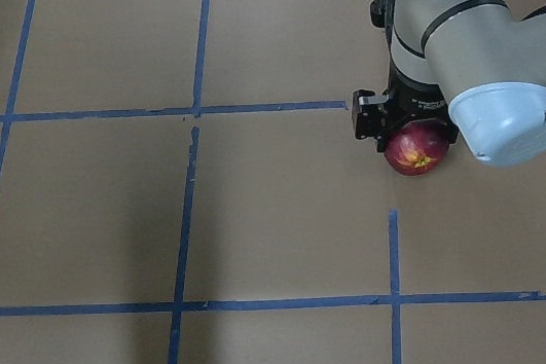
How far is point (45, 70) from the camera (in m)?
0.937
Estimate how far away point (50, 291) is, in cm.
80.7
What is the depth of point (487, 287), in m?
0.785
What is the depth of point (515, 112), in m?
0.493
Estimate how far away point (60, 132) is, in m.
0.897
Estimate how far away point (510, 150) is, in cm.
51.8
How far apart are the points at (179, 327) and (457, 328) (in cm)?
30.3
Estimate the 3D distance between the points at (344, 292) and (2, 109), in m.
0.496
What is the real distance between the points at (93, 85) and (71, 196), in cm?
14.6
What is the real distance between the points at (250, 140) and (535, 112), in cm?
46.2
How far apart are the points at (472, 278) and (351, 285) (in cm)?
13.4
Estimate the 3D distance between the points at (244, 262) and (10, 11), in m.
0.493
